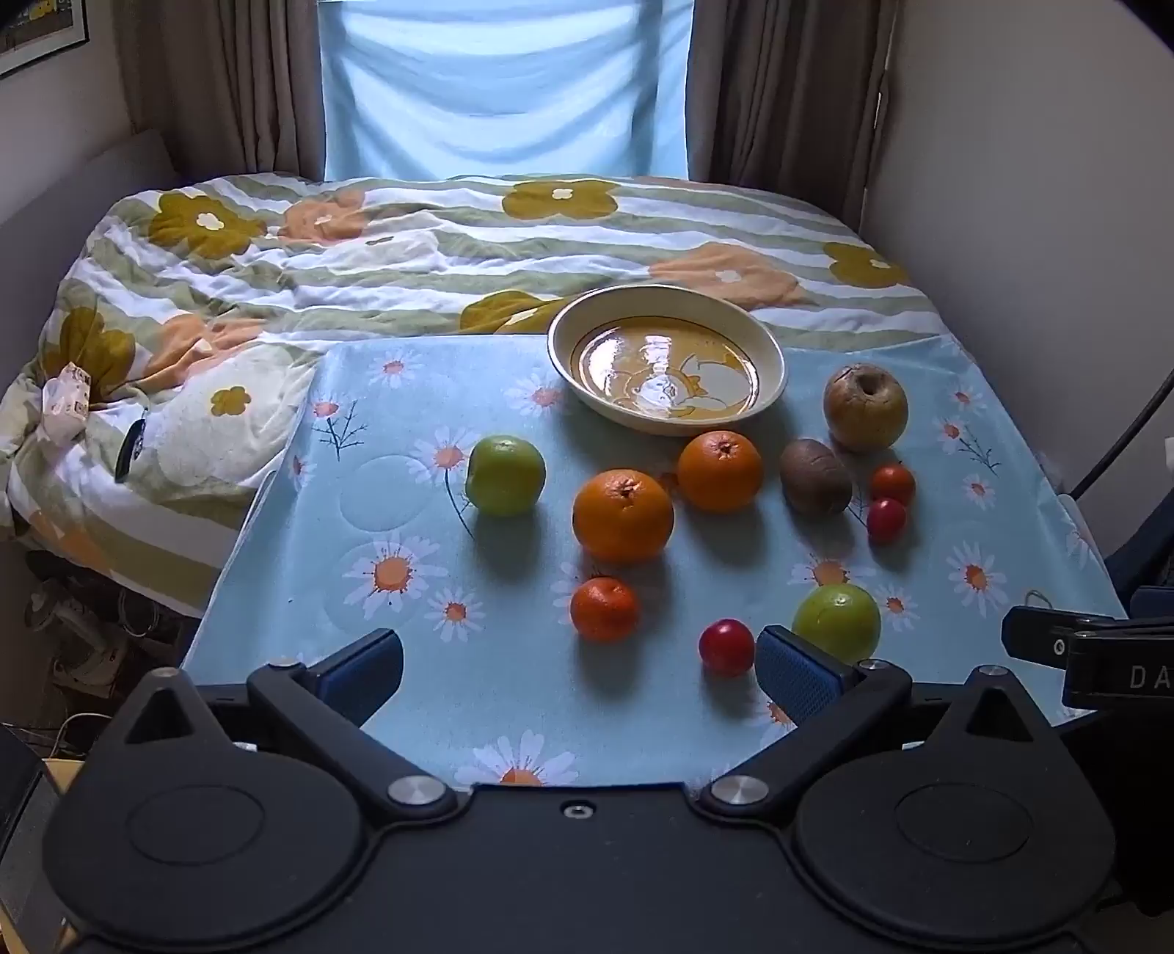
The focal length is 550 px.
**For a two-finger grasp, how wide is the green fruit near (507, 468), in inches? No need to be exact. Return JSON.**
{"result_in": 2}

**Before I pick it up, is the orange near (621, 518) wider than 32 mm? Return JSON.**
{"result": true}

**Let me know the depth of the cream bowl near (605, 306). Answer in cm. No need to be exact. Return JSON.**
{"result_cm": 49}

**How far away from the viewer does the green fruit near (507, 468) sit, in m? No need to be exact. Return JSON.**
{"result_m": 0.33}

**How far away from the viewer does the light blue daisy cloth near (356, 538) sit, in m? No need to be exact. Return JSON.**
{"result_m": 0.35}

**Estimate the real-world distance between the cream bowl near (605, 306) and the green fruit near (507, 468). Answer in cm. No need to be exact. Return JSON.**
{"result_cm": 23}

